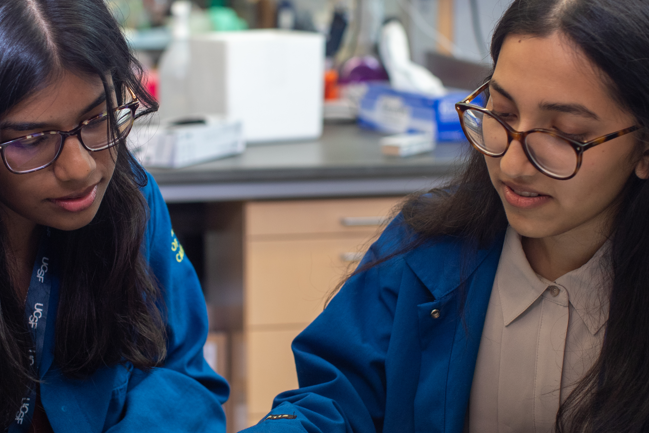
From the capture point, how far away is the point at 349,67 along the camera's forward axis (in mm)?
2738

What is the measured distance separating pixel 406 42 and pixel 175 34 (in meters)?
0.72

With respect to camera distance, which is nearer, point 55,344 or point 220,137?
point 55,344

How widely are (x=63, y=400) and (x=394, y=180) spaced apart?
107 centimetres

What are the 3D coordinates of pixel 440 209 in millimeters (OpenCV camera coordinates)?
(146, -9, 1182)

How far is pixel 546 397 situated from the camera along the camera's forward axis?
3.63 feet

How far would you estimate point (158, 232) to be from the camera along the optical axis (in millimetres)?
1265

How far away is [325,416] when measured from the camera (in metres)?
1.02

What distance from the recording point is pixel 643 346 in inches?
41.0

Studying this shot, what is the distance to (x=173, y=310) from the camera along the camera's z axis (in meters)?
1.26

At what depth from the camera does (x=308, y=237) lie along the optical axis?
2.02 meters

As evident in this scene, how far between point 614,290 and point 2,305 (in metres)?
0.70

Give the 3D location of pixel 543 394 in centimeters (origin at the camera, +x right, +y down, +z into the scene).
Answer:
(26, 21, 111)

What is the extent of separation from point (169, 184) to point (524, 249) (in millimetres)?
953

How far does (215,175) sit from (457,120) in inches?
25.5

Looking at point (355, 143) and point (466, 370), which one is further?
point (355, 143)

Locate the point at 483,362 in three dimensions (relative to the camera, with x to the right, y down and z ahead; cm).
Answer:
(19, 18, 114)

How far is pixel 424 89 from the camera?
93.0 inches

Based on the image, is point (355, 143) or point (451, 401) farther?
point (355, 143)

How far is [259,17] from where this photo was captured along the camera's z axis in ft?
11.7

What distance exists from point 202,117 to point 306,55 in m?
0.31
